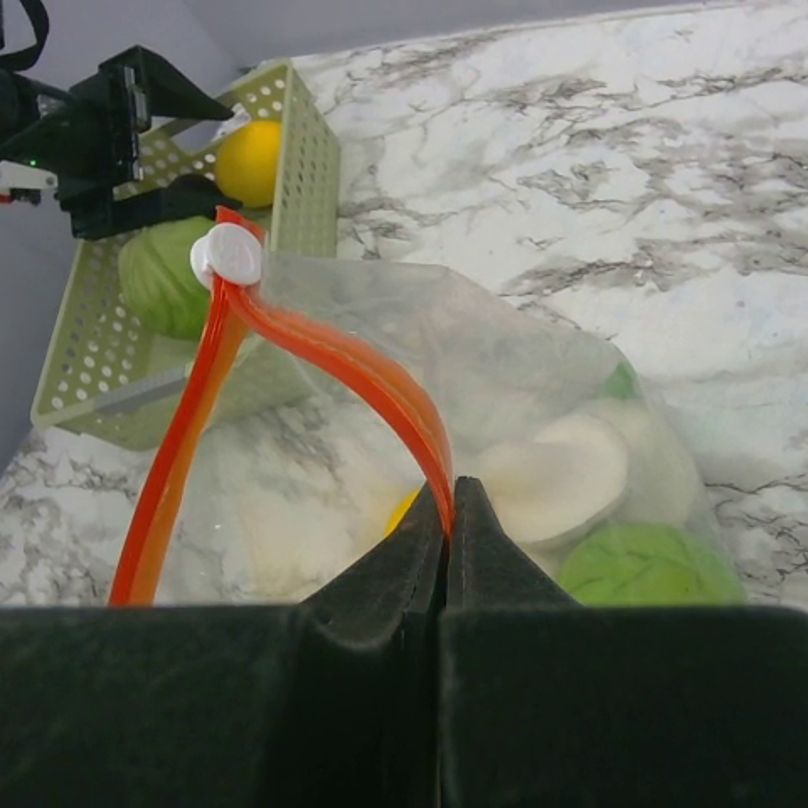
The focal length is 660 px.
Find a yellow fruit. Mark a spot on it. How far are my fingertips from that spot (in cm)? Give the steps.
Where the fingertips would meet: pixel (455, 495), depth ~ 14.9 cm
Yellow fruit: pixel (248, 155), depth ~ 55.1 cm
Forward = object depth - fingertip depth = 55.1 - 14.9 = 40.2 cm
Right of the fingertips ~ -19.0 cm
Down from the fingertips ~ -23.1 cm
Distance = sqrt(forward**2 + right**2 + down**2) = sqrt(40.2**2 + (-19.0)**2 + (-23.1)**2) = 50.1 cm
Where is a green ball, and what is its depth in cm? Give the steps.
Pixel: (162, 290)
Opposite edges: (161, 333), (166, 222)
Size in the image = sqrt((166 - 161)**2 + (333 - 222)**2) = 111 px
Physical size ~ 8.6 cm
Depth = focal length * physical size / size in the image = 660 * 8.6 / 111 = 51.1 cm
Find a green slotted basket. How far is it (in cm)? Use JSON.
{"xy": [105, 354], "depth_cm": 53.7}
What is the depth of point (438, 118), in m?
0.561
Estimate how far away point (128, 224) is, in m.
0.500
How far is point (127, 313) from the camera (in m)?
0.563
